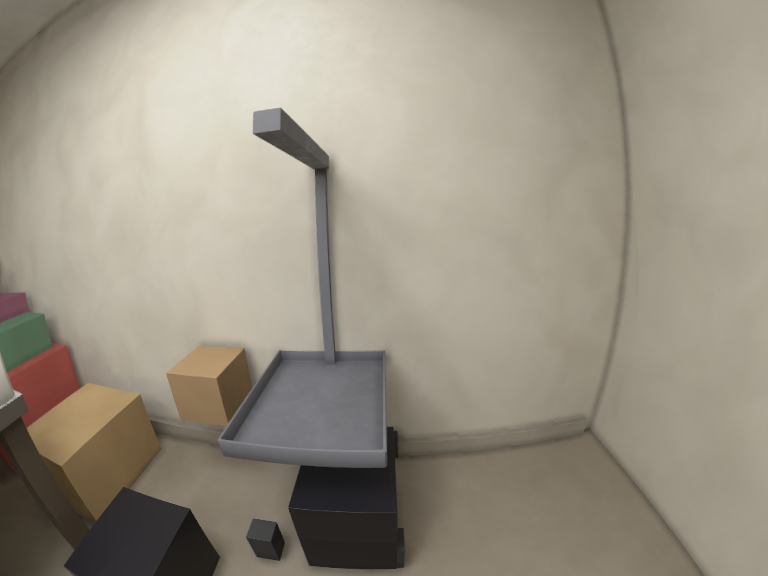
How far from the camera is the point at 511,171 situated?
114.2cm

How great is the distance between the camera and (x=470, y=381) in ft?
4.414

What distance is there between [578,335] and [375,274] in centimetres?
97.1

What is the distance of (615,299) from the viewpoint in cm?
126.4

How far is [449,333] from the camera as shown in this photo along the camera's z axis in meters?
1.292

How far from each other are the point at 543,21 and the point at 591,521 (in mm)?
2108

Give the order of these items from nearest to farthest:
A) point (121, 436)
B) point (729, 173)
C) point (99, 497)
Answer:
point (729, 173)
point (99, 497)
point (121, 436)

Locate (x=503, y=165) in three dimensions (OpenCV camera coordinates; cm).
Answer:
(46.2, -47.4, 113.7)

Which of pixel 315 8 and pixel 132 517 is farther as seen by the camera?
pixel 315 8

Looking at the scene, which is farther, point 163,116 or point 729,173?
point 163,116

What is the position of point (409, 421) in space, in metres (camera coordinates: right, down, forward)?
(0.116, 0.608, 1.391)

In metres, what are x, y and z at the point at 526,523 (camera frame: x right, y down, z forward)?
(0.548, 0.906, 0.934)

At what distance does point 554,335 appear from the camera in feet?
4.266

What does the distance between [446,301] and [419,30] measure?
1.115m

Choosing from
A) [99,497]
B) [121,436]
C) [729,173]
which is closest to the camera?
[729,173]

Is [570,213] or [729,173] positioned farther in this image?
[570,213]

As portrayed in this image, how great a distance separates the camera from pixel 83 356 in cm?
133.9

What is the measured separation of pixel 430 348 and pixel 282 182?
883mm

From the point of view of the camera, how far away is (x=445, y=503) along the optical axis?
1099 millimetres

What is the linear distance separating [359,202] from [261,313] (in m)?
0.599

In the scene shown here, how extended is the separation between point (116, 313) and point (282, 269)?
3.296 ft

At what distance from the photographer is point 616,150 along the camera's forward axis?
3.626 ft

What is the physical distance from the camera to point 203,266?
4.012 ft
